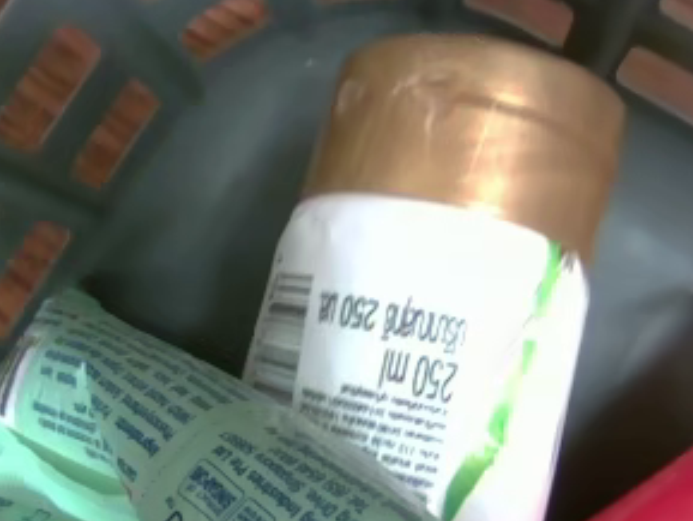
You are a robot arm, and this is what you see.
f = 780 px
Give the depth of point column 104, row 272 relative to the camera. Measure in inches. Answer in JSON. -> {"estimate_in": 6.1}
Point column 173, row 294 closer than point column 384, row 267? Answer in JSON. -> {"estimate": false}
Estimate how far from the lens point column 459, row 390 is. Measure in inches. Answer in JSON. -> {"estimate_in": 4.0}
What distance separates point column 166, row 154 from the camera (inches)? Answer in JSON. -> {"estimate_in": 6.0}
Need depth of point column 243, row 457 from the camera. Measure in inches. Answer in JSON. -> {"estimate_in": 3.3}
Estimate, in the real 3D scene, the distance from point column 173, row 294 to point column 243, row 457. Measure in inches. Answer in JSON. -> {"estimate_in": 3.2}
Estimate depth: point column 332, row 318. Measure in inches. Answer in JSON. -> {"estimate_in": 4.2}
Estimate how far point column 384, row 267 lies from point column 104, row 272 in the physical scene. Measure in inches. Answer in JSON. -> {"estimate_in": 2.9}
